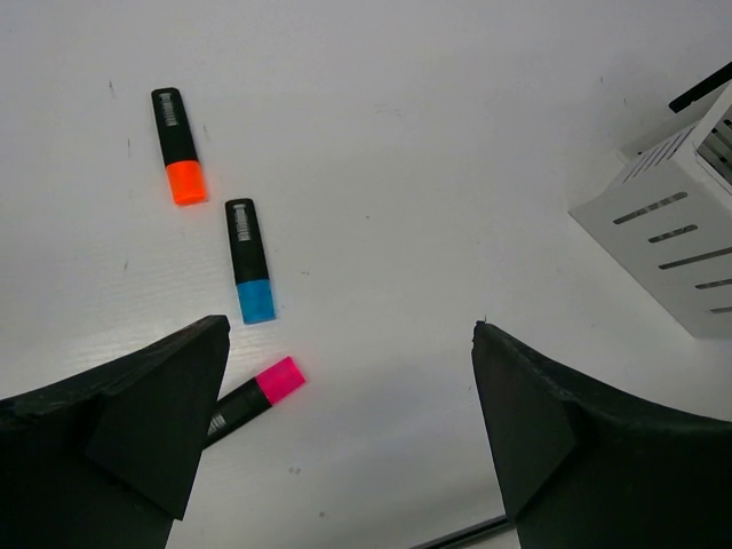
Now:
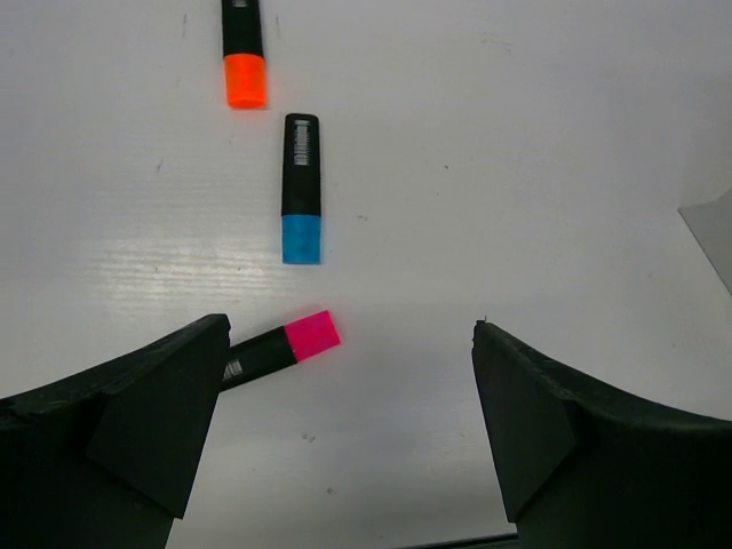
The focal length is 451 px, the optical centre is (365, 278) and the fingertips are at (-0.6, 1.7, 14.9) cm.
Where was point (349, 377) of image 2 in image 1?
[320, 410]
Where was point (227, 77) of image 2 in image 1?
[170, 182]
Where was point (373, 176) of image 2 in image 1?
[308, 237]
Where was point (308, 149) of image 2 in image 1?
[248, 226]
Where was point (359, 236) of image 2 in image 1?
[305, 289]
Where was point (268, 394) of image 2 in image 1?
[250, 439]
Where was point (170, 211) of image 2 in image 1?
[141, 300]
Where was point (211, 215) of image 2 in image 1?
[176, 297]
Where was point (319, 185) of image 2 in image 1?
[263, 254]
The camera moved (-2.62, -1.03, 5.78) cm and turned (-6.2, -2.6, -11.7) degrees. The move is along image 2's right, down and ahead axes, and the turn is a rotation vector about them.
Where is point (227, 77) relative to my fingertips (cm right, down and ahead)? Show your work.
Match in image 1: (170, 182)
Lens distortion: small, but there's too little parallax to triangulate reliably
Depth by eye ≈ 30.3 cm
Right of the camera ≈ -9.4 cm
Down from the camera ≈ -13.7 cm
From the fingertips = (right, down, depth) − fingertips = (-9.4, -13.7, 30.3) − (-0.6, 1.7, 14.9) = (-8.8, -15.4, 15.4) cm
Would the fingertips close on that exact spot? no
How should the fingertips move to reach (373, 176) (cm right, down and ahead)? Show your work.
Match in image 1: (308, 237)
Lens distortion: small
Corrected for the turn = (308, 237) rotated by (6.2, 2.6, 11.7) degrees = (342, 179)
Shift in x = 342 − 373 = -31 px
Pixels from centre = 342 − 365 = -23 px
Depth = (focal length × move right − pixels from centre × move ahead) ÷ shift = (451 × (-2.62) − (-23) × 5.78) ÷ (-31) = (-1181.62 − (-132.94)) ÷ (-31) = -1048.68 ÷ (-31) = 33.8 cm
Right of the camera = (x − centre x) × depth ÷ focal length = (373 − 365) × 33.8 ÷ 451 = 0.6 cm
Down from the camera = (y − centre y) × depth ÷ focal length = (176 − 278) × 33.8 ÷ 451 = -7.6 cm
From the fingertips = (right, down, depth) − fingertips = (0.6, -7.6, 33.8) − (-0.6, 1.7, 14.9) = (1.2, -9.3, 18.9) cm
Would the fingertips close on that exact spot? no
